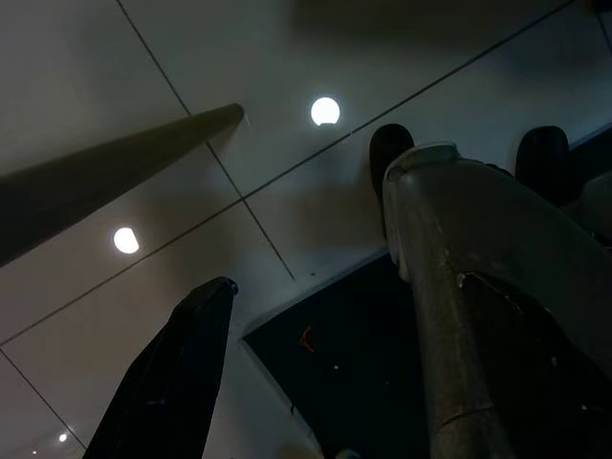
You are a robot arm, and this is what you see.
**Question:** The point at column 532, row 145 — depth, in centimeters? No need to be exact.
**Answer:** approx. 59 cm

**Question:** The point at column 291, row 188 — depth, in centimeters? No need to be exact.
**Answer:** approx. 64 cm

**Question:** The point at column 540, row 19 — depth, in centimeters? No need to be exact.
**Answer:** approx. 58 cm

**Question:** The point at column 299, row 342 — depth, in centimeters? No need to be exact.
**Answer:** approx. 69 cm

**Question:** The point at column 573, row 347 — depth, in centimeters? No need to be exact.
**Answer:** approx. 8 cm

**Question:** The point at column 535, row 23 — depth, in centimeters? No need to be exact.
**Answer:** approx. 57 cm

